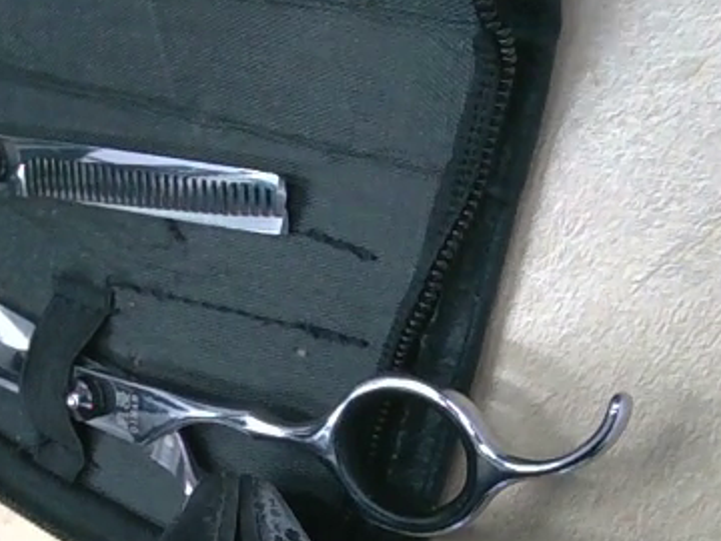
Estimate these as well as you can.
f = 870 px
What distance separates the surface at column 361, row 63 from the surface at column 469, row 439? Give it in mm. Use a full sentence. The distance from the surface at column 361, row 63 to the surface at column 469, row 439 is 59 mm.
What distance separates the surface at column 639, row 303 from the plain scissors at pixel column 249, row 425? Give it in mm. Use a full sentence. The distance from the surface at column 639, row 303 to the plain scissors at pixel column 249, row 425 is 67 mm.
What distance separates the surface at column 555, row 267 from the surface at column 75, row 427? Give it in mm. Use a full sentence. The distance from the surface at column 555, row 267 to the surface at column 75, row 427 is 100 mm.
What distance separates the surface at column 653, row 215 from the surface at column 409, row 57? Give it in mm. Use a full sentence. The distance from the surface at column 653, row 215 to the surface at column 409, row 57 is 41 mm.
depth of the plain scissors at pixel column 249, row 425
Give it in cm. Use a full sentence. Relative to the camera, the plain scissors at pixel column 249, row 425 sits at a depth of 15.1 cm.
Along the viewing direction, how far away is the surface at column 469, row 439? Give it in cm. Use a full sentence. Looking through the camera, the surface at column 469, row 439 is about 13.1 cm away.
